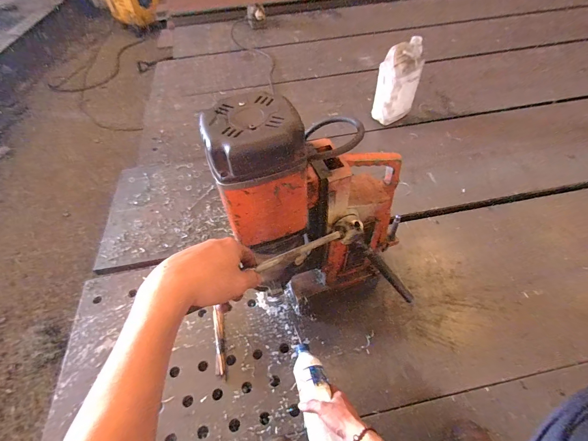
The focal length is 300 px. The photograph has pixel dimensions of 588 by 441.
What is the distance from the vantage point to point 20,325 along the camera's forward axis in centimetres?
149.4

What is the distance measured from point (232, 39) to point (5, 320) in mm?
1978

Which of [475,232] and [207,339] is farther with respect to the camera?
[475,232]

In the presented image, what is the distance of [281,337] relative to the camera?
771 millimetres

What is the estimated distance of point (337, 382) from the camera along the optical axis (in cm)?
69.7

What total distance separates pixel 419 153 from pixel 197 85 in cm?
114.7

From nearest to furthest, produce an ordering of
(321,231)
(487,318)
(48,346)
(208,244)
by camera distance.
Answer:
(208,244) < (321,231) < (487,318) < (48,346)

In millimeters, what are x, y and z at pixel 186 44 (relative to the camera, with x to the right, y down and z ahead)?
(-647, -1057, 1778)

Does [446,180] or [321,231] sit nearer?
[321,231]

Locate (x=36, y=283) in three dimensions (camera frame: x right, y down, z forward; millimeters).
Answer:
(-1436, 352, 1652)

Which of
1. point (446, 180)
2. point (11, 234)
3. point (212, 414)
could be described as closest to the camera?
point (212, 414)

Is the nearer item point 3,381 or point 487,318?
point 487,318

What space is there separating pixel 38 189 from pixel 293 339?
2.337 metres

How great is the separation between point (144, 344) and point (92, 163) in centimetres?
260.1

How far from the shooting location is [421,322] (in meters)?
0.766

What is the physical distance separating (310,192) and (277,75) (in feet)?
4.291

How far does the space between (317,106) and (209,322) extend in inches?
39.52

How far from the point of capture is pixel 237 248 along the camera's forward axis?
33.3 centimetres

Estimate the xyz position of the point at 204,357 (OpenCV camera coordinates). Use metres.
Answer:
(-0.227, 0.349, 0.751)

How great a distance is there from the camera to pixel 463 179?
1062mm

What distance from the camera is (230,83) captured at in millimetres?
1534

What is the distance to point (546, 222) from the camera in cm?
96.1

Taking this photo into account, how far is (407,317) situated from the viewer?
777mm
